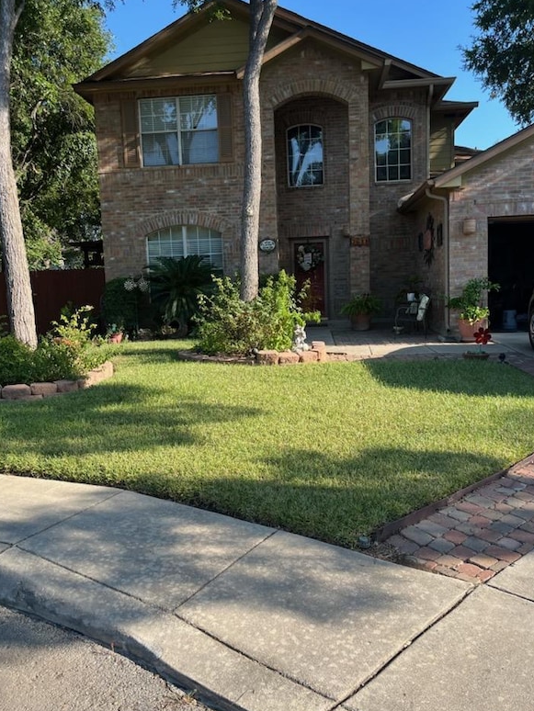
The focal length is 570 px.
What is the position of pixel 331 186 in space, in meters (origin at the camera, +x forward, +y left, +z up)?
(15.08, -1.71, 4.48)

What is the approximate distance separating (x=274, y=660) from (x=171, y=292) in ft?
37.4

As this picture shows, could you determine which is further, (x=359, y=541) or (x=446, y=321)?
(x=446, y=321)

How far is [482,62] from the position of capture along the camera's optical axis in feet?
65.4

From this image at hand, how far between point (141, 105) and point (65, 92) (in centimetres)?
496

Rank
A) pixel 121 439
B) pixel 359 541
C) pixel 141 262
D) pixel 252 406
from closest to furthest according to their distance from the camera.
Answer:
pixel 359 541 < pixel 121 439 < pixel 252 406 < pixel 141 262

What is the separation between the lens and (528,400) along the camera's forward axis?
6.15 meters

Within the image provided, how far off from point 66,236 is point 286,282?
25215 millimetres

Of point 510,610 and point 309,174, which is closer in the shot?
point 510,610

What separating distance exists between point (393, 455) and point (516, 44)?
65.5 ft

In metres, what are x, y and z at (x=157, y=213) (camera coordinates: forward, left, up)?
(14.33, 2.76, 3.58)

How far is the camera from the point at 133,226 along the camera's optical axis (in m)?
14.4

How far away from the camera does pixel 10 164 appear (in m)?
8.89

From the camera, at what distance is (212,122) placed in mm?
14108

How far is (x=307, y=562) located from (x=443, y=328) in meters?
9.81

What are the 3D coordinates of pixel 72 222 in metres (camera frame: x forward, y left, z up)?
(27.05, 9.26, 6.32)

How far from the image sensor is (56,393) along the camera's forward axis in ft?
23.4

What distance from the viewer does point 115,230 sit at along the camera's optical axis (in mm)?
14440

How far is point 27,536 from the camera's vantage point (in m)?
3.45

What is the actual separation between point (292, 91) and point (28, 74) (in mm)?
8188

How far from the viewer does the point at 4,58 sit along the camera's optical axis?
9025mm

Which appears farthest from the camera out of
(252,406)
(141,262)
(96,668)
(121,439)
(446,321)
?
(141,262)
